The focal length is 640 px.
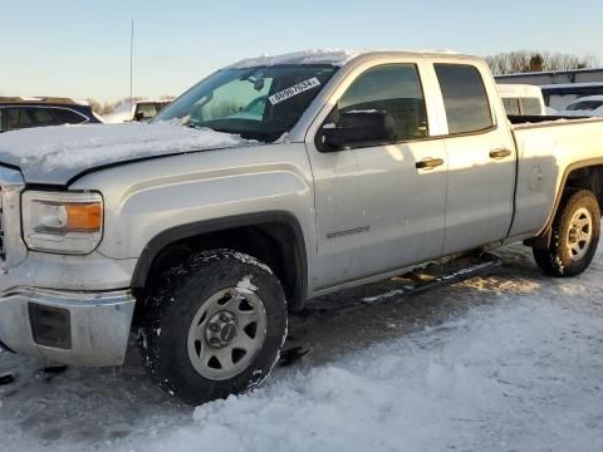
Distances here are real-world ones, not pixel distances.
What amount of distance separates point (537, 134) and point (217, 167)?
9.82 feet

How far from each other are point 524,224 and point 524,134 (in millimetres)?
712

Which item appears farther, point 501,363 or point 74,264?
point 501,363

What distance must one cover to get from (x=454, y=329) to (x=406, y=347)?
51cm

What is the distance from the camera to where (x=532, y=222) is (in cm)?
525

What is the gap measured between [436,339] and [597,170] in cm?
275

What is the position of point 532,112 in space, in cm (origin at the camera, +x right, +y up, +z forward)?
(407, 201, 1144)

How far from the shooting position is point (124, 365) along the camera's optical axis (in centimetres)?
391

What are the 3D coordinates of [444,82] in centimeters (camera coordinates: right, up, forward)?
(101, 101, 456)

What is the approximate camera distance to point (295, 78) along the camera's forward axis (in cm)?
412

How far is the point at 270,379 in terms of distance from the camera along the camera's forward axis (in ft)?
12.1

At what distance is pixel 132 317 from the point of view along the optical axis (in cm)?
306

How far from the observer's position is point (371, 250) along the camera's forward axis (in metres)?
4.00

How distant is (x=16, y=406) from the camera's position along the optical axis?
134 inches

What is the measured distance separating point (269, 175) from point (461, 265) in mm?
2841

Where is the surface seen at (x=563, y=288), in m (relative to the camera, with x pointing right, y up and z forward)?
(2.26, -0.54, 5.56)

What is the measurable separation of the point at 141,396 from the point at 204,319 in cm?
65

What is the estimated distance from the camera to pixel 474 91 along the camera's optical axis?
15.8ft

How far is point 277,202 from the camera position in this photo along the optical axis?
11.3ft

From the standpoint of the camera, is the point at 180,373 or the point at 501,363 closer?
the point at 180,373
